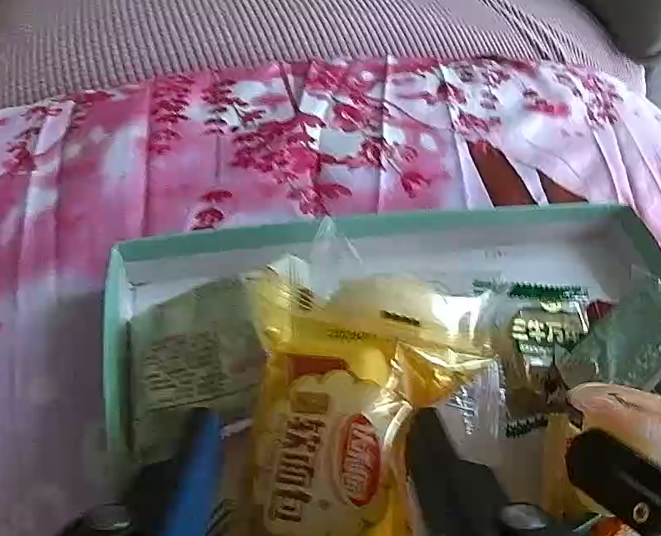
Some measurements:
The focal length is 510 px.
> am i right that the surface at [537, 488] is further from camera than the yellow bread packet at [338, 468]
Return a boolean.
true
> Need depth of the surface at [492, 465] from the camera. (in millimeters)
187 mm
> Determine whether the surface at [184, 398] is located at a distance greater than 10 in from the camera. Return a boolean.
false
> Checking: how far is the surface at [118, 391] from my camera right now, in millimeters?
177 mm
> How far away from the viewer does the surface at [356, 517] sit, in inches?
3.9 in
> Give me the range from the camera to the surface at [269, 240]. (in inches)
9.0 in
